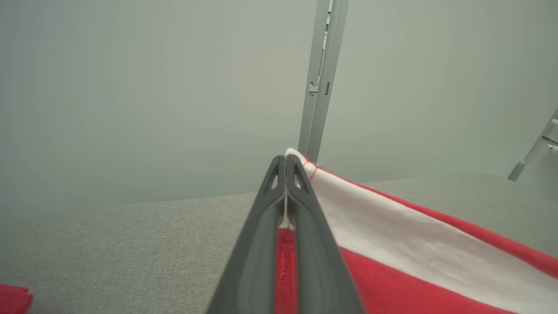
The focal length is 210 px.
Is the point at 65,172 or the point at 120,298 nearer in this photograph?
the point at 120,298

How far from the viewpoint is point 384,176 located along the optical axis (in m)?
0.801

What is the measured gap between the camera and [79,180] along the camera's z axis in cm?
55.1

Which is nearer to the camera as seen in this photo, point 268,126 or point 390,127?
point 268,126

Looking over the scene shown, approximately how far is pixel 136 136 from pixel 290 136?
0.409 meters

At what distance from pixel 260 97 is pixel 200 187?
1.069 feet

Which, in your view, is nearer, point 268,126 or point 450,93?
point 268,126

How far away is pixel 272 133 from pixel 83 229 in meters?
0.447

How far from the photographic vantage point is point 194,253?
252 mm

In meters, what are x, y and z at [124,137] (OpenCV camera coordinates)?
(-0.385, -0.034, 0.525)

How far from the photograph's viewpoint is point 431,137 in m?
0.758

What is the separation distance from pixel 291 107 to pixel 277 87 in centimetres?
6.9

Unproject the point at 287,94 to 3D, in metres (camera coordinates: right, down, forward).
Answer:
(0.023, -0.151, 0.569)

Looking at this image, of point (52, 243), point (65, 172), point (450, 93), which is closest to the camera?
point (52, 243)

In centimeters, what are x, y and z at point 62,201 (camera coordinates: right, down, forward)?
(-60.0, 14.2, 56.6)

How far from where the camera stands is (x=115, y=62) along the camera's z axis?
44.9 centimetres

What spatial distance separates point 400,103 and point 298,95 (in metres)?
0.337

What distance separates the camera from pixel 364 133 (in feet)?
2.255

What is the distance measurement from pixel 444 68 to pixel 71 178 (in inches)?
43.63

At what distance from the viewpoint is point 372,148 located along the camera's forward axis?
28.54 inches

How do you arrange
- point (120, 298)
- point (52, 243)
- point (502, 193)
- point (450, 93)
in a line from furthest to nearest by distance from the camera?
point (450, 93) → point (502, 193) → point (52, 243) → point (120, 298)

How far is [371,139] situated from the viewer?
705mm

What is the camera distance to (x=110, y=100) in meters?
0.480
